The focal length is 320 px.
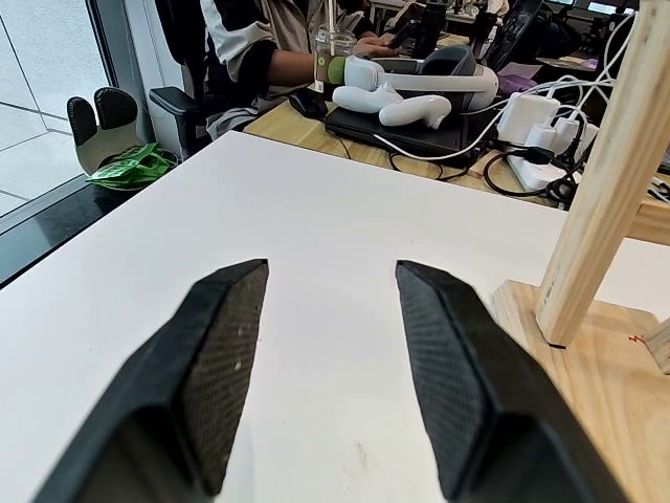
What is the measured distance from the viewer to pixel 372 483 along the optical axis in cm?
18.6

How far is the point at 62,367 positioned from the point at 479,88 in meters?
0.73

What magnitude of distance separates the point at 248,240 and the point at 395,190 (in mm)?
225

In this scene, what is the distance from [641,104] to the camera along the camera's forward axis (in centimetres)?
15.4

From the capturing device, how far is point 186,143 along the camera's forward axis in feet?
3.29

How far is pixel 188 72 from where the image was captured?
1015 mm

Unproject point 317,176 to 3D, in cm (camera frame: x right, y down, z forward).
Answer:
(-2.1, -11.7, 44.7)

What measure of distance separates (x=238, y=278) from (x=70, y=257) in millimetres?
294

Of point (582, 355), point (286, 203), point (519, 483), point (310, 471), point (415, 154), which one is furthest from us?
point (415, 154)

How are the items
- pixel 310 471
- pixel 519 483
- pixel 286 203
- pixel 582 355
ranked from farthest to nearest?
pixel 286 203, pixel 582 355, pixel 310 471, pixel 519 483

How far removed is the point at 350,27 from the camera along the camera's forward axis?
1070 mm

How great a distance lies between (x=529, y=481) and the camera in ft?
0.16

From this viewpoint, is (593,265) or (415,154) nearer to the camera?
(593,265)

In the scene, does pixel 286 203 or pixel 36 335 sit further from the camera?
pixel 286 203

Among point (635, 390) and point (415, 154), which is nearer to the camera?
point (635, 390)

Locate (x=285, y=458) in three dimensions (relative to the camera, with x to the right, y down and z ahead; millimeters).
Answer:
(-28, 118, 190)

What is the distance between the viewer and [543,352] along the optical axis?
23.8 cm

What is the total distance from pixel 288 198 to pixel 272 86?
0.66m

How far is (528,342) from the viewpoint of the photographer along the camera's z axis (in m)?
0.24

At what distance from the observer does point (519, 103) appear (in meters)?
0.54

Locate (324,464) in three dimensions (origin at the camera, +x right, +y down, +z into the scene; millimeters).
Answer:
(-5, 122, 190)

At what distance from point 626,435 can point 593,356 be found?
0.06 m

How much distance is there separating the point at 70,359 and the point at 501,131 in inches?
26.48
